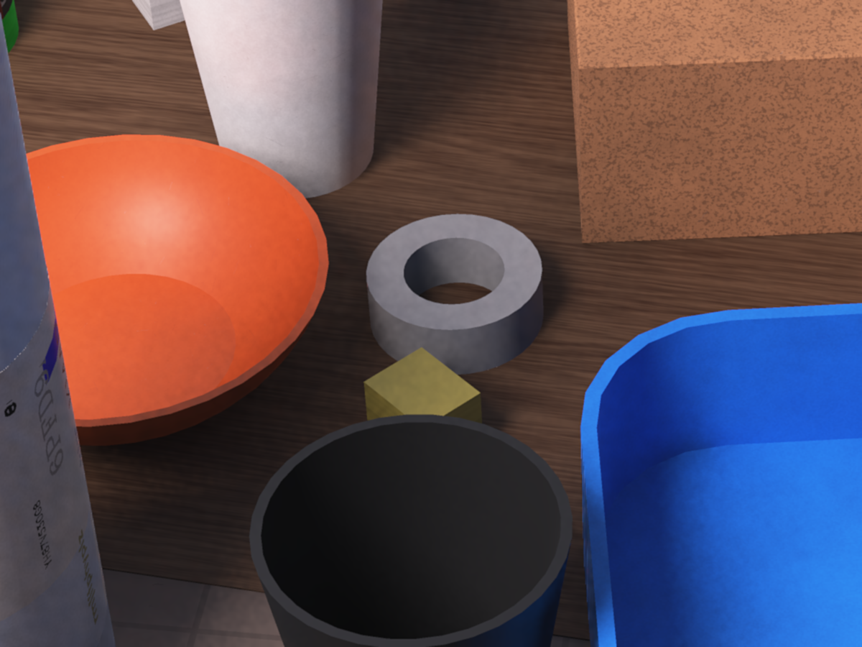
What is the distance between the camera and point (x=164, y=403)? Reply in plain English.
Looks like 0.916 metres.
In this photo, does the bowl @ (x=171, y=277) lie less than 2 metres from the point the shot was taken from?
yes
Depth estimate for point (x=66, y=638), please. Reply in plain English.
0.776 metres from the camera.
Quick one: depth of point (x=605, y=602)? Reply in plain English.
It's roughly 0.778 metres from the lens.
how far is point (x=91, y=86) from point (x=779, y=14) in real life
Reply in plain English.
Approximately 0.256 metres.
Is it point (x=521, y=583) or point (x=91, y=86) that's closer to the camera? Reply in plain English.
point (x=521, y=583)
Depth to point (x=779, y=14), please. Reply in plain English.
It's about 0.934 metres away.
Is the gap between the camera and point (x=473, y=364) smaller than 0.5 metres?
no
